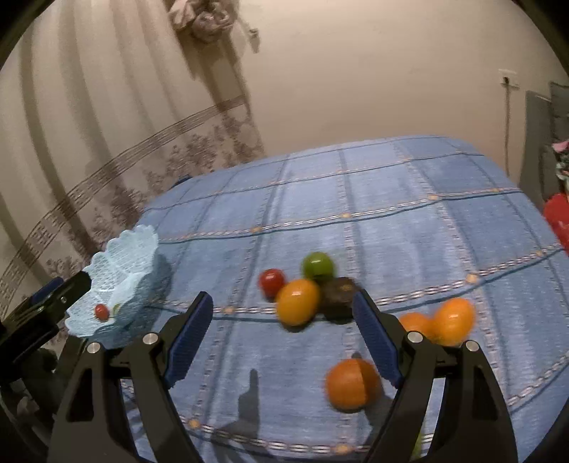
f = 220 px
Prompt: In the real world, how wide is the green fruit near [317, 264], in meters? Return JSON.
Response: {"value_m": 0.031}

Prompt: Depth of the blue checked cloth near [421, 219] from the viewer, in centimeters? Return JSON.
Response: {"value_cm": 22.7}

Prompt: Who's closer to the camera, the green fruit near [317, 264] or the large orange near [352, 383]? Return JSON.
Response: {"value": "large orange"}

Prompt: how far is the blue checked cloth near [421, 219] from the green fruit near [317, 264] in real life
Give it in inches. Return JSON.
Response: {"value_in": 5.8}

